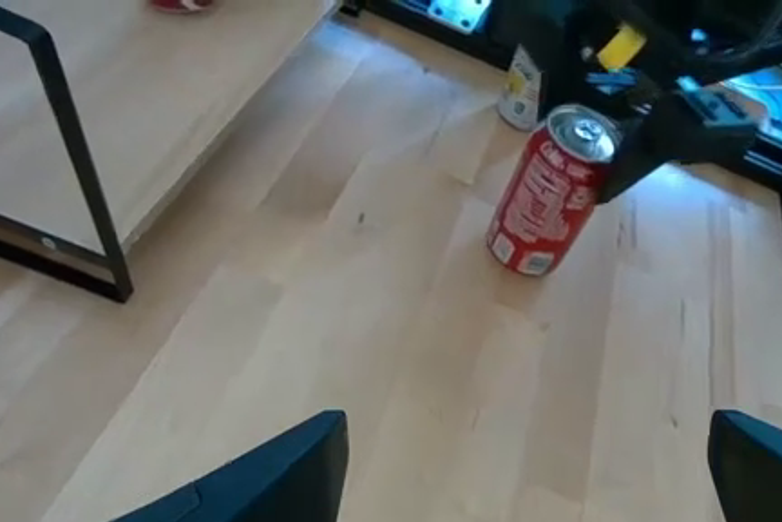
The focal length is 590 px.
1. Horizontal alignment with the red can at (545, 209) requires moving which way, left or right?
right
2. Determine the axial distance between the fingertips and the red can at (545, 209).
12.5 inches
